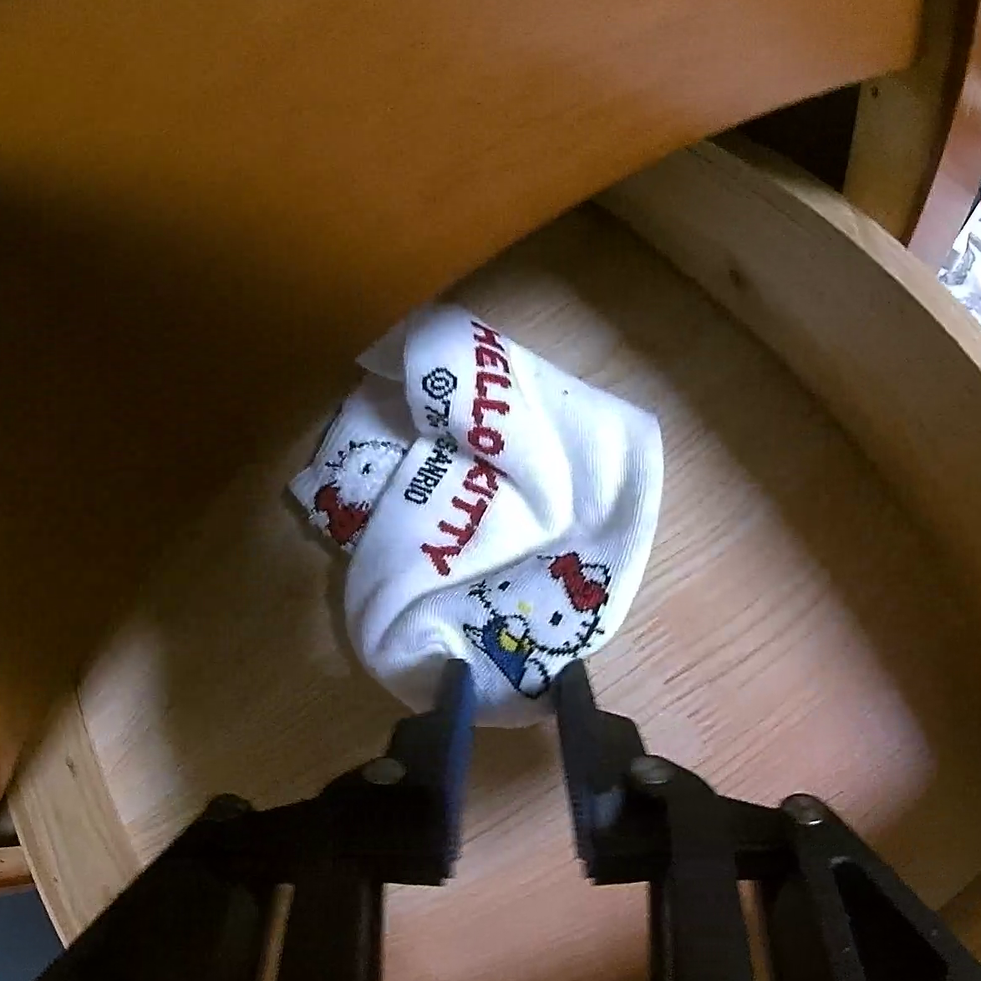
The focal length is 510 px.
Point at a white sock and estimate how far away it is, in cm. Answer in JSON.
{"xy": [511, 513], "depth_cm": 11.7}
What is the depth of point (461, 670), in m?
0.113
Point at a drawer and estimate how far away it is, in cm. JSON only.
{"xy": [804, 638], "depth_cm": 10.7}
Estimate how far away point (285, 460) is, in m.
0.161
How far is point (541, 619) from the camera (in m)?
0.116
